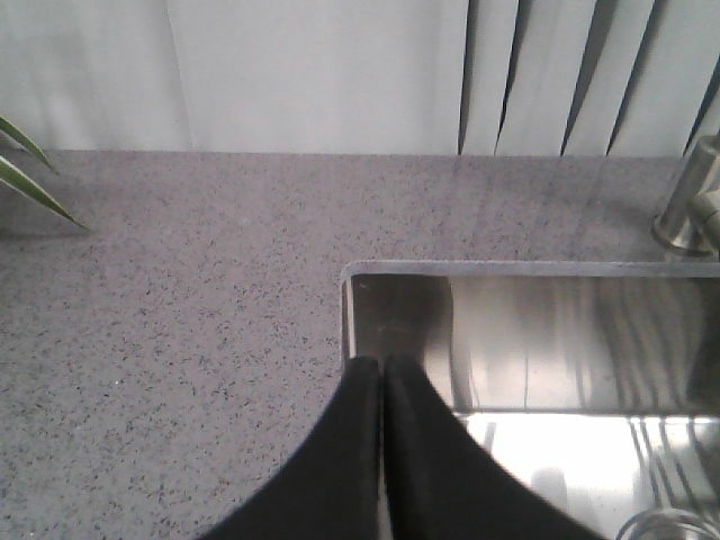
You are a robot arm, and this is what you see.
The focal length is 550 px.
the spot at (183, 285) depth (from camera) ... 0.418m
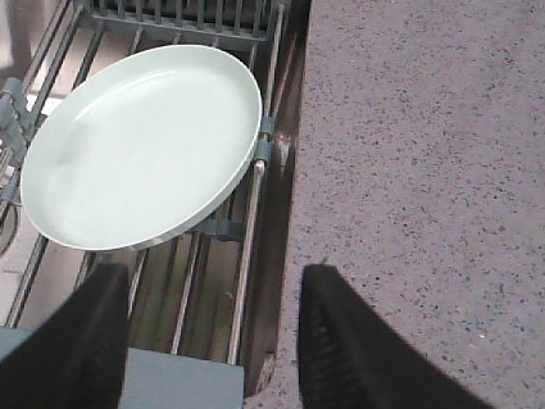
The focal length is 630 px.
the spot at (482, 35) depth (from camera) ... 0.482m
